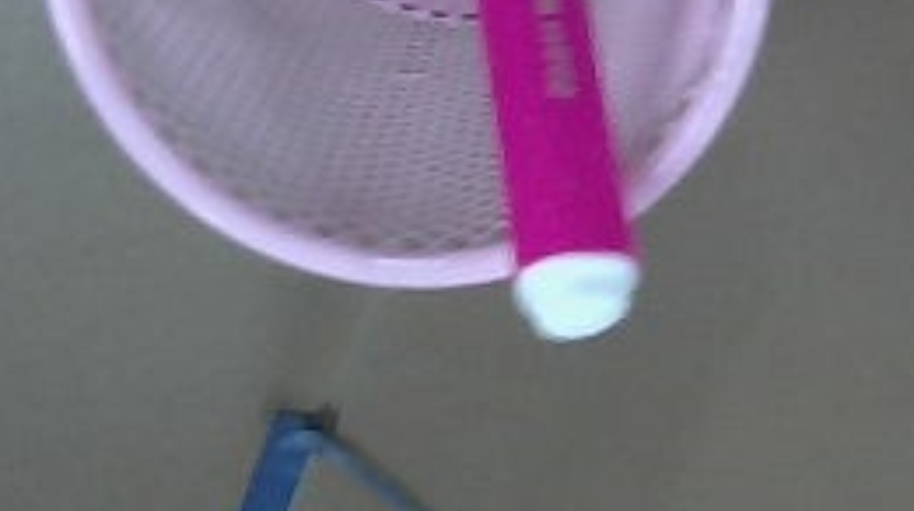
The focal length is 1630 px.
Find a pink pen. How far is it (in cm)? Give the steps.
Position in the image: (558, 162)
Edge pixels: (484, 33), (585, 20)
Apparent size = √((585 - 484)² + (33 - 20)²) = 102 px
True size ≈ 1.3 cm
Distance = focal length · true size / apparent size = 1630 · 1.3 / 102 = 20.8 cm
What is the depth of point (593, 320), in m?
0.196
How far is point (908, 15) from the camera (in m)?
0.305
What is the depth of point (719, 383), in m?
0.340
